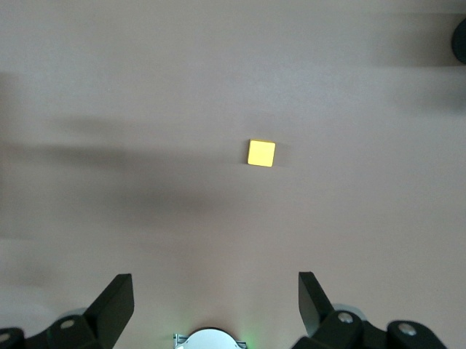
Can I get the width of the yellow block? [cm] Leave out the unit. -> 5.0
